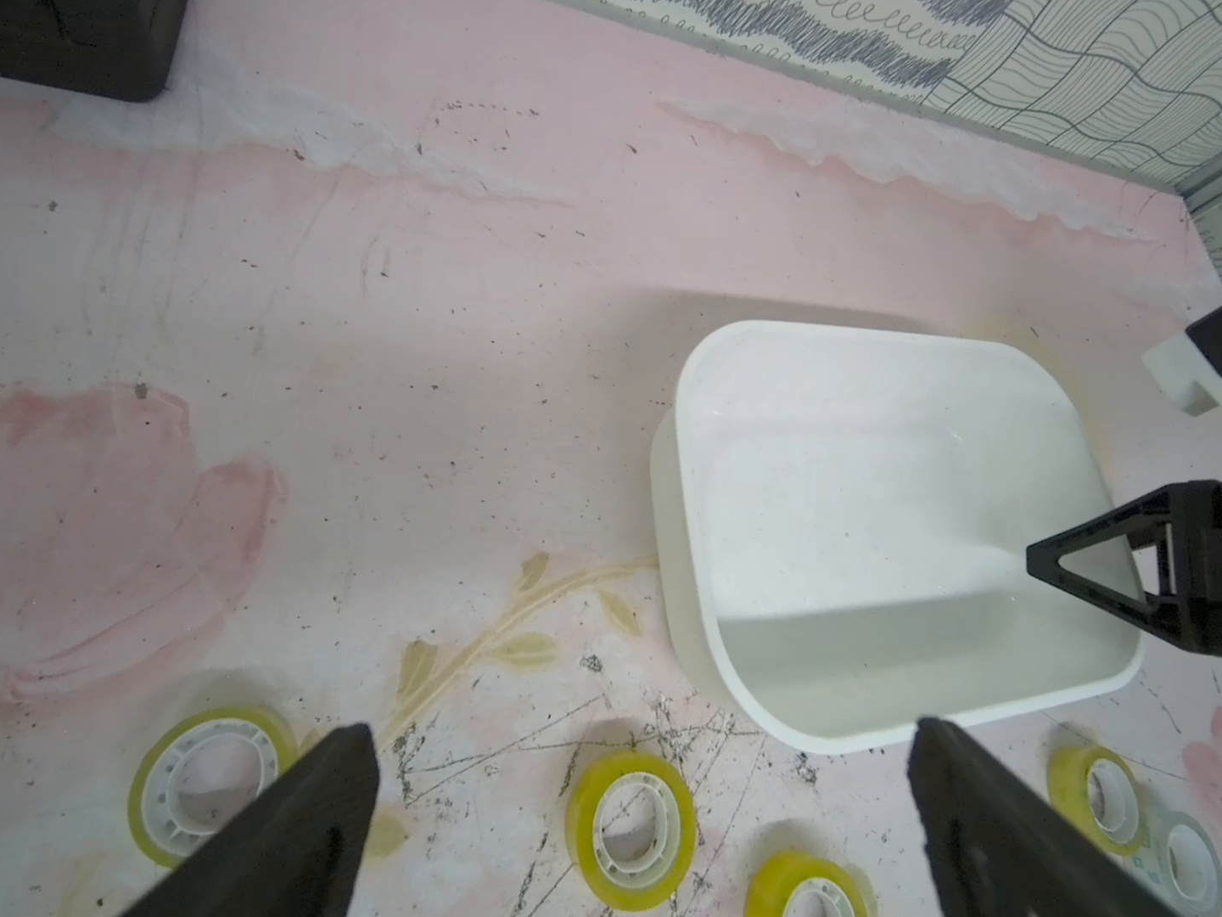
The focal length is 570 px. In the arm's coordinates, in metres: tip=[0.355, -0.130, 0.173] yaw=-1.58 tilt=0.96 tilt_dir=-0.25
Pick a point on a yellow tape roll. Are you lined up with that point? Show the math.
Yellow tape roll: at (633, 884)
Spot straight below the gripper: (519, 741)
Error right in the image ≈ 0.043 m
Error up in the image ≈ -0.045 m
Image right, in the arm's axes = (cos(yaw), sin(yaw)) = (cos(-1.58), sin(-1.58)) = (-0.009, -1.000)
Image up, in the arm's axes = (-sin(yaw), cos(yaw)) = (1.000, -0.009)
Move = error right · image right + error up · image up = 0.043 · (-0.009, -1.000) + (-0.045) · (1.000, -0.009) = (-0.045, -0.043) m
Target = tip + move = (0.355, -0.130) + (-0.045, -0.043) = (0.310, -0.173) m
Length of the move = √((-0.045)² + (-0.043)²) = 0.062 m
Lined up (within 0.02 m)? 0.062 ≥ 0.02, so no
